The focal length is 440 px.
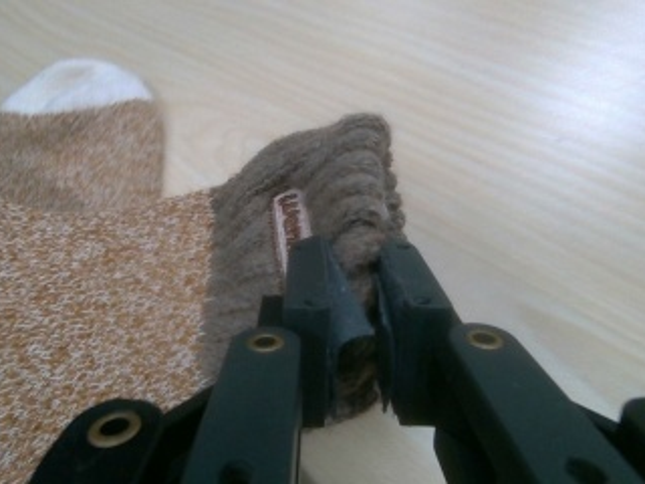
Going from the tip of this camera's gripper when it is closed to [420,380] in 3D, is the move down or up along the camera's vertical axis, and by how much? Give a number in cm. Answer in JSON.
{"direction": "down", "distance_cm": 1.8}

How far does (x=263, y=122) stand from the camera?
0.23 metres

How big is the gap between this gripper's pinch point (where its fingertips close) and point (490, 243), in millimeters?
95

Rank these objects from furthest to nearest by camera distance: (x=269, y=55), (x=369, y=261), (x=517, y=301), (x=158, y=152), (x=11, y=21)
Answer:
(x=11, y=21) → (x=269, y=55) → (x=158, y=152) → (x=517, y=301) → (x=369, y=261)

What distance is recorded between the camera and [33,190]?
0.21 metres

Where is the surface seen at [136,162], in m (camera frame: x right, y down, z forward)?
(-0.093, -0.040, 0.215)

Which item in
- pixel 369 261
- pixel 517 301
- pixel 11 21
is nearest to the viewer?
pixel 369 261

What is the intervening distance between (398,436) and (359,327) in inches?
3.26

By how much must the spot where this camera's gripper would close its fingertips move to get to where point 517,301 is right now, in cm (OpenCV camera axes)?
(6.9, 1.6, 5.6)

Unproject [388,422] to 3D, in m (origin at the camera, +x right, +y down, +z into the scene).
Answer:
(0.022, 0.062, 0.151)

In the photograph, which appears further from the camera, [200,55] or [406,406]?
[200,55]

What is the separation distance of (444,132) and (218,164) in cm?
11.2

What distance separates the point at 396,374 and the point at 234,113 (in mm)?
190

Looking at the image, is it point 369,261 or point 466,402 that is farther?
point 369,261

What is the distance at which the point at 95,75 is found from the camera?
9.54 inches

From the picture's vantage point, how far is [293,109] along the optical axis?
0.759 feet

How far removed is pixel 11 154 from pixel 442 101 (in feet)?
0.73

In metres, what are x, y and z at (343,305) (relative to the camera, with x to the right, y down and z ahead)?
(0.004, 0.013, 0.088)

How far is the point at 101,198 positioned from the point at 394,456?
16.8cm

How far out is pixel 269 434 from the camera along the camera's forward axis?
5.1 cm

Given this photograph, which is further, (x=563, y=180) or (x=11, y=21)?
(x=11, y=21)

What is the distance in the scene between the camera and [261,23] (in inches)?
10.75

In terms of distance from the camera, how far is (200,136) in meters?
0.23

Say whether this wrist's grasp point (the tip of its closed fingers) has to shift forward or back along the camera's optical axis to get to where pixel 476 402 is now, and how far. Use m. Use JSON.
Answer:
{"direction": "back", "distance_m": 0.053}

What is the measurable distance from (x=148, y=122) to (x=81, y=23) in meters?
0.13

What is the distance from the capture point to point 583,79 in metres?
0.22

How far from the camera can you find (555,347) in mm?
159
